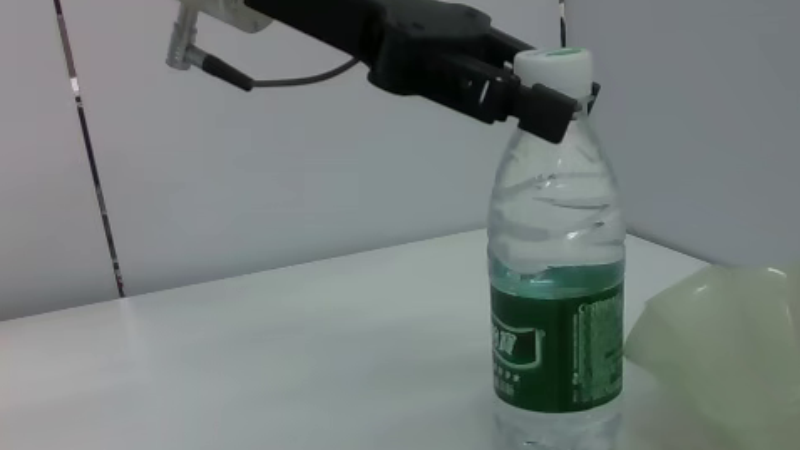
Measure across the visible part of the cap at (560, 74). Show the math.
Actual span ≈ 3.2 cm
Endpoints: (516, 74), (593, 74)
Apparent span = 593 − 516 = 77 px
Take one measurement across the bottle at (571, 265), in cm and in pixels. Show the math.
Actual span ≈ 5.8 cm
Endpoints: (489, 265), (623, 265)
Apparent span = 623 − 489 = 134 px
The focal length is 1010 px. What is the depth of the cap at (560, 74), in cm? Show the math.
Depth = focal length × actual span / apparent span = 1010 × 3.2 / 77 = 42.0 cm
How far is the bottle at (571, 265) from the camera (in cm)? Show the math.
Depth = focal length × actual span / apparent span = 1010 × 5.8 / 134 = 43.7 cm
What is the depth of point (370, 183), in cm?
86.2
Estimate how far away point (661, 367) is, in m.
0.46
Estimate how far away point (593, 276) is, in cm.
42.6
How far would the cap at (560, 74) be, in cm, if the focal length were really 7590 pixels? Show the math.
Depth = focal length × actual span / apparent span = 7590 × 3.2 / 77 = 315.4 cm
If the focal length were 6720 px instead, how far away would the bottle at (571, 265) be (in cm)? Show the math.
Depth = focal length × actual span / apparent span = 6720 × 5.8 / 134 = 290.9 cm
